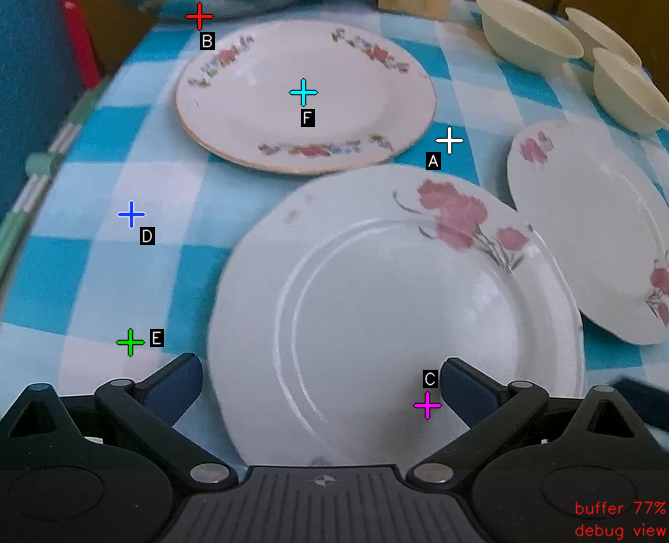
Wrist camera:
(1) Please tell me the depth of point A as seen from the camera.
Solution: Maybe 9 inches.
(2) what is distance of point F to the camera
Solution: I'd estimate 9 inches.
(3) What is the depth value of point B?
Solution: It's about 10 inches away.
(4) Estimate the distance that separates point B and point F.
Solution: Looks like 6 inches.
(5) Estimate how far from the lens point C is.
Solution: Roughly 6 inches from the viewpoint.
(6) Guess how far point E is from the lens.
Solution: Somewhere near 6 inches.
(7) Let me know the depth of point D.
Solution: It's about 7 inches away.
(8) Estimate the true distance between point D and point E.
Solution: approx 3 inches
